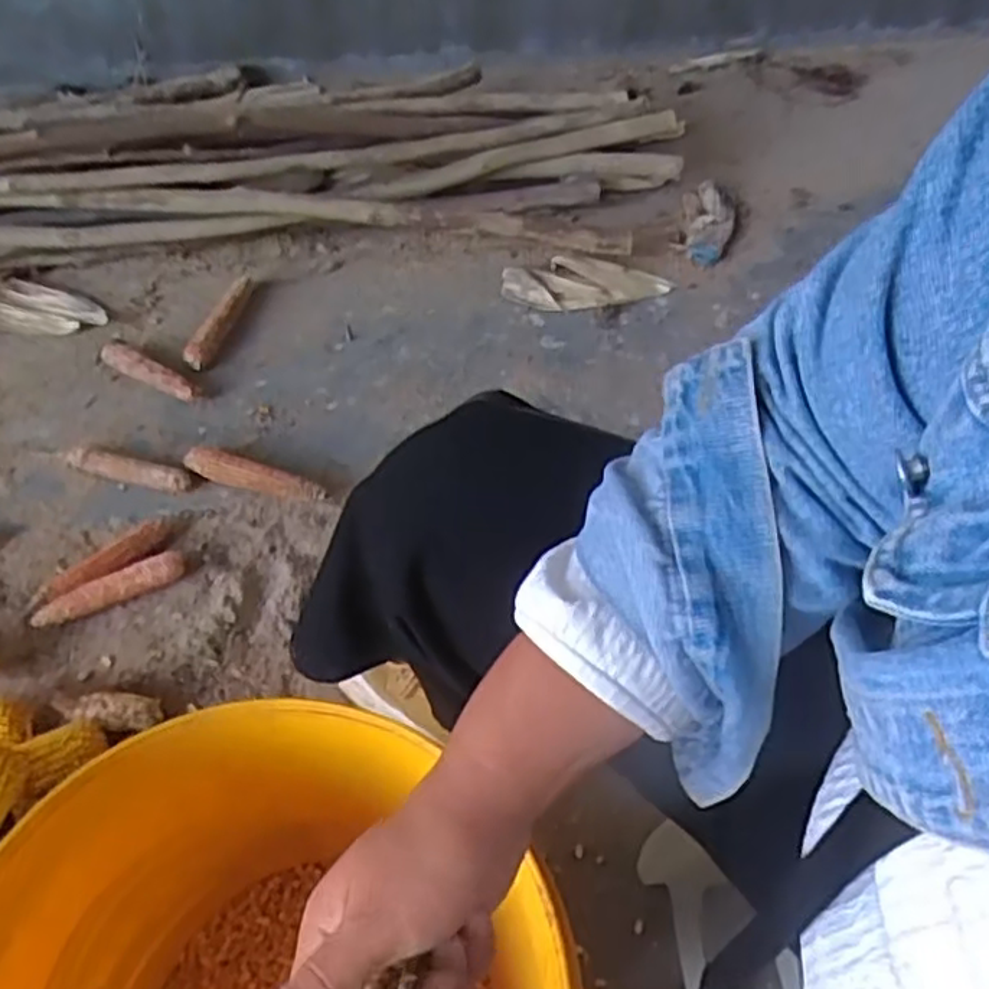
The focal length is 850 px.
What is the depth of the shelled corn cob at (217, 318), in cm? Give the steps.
Edge pixels: (253, 279), (189, 366)
Physical size ≈ 13.5 cm
Size in the image = √((253 - 189)² + (366 - 279)²) = 108 px
Distance = focal length · physical size / size in the image = 850 · 13.5 / 108 = 106.2 cm
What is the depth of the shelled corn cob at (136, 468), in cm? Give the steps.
Edge pixels: (64, 453), (194, 486)
Physical size ≈ 14.9 cm
Size in the image = √((194 - 64)² + (486 - 453)²) = 134 px
Distance = focal length · physical size / size in the image = 850 · 14.9 / 134 = 94.5 cm
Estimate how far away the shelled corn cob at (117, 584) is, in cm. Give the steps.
Edge pixels: (29, 623), (186, 560)
Physical size ≈ 17.2 cm
Size in the image = √((186 - 29)² + (623 - 560)²) = 169 px
Distance = focal length · physical size / size in the image = 850 · 17.2 / 169 = 86.5 cm
